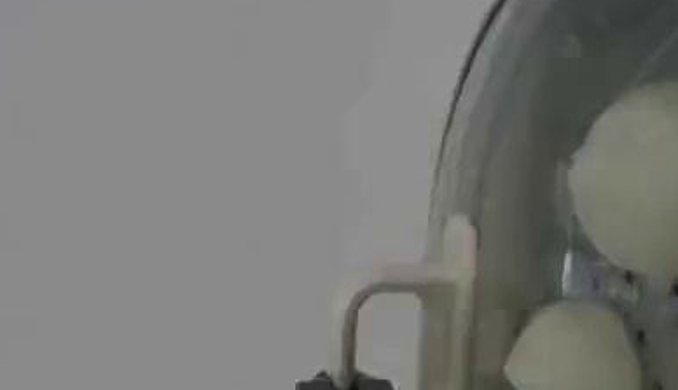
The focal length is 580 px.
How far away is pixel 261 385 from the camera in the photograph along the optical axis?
492 millimetres

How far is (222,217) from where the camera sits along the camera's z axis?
0.49 metres

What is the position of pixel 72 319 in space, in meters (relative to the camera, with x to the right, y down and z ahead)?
(-0.226, 0.105, 0.471)

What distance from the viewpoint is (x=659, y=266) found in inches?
9.02

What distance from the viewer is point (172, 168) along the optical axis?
0.49m

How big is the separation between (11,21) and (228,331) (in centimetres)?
31.5

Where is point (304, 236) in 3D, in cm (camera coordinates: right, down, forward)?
(-3.0, 3.7, 50.2)

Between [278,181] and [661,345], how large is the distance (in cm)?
32.4

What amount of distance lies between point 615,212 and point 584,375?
83 millimetres

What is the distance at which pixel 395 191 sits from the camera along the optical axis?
513 millimetres

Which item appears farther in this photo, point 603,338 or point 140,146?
point 140,146

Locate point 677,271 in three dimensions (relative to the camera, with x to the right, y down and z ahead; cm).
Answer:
(13.2, 3.0, 22.9)

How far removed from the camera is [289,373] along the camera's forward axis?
496 millimetres

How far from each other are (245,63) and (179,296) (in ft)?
0.68

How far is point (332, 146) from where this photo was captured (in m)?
0.51

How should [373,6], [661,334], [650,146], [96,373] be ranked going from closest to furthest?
1. [650,146]
2. [661,334]
3. [96,373]
4. [373,6]

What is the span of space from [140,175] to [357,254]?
0.649 ft

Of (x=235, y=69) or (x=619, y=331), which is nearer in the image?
(x=619, y=331)

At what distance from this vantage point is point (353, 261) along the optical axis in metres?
0.51

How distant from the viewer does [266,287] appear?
1.626ft

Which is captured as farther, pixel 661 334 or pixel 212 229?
pixel 212 229

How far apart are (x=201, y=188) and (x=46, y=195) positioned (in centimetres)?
12.9

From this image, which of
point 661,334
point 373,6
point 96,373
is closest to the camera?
point 661,334
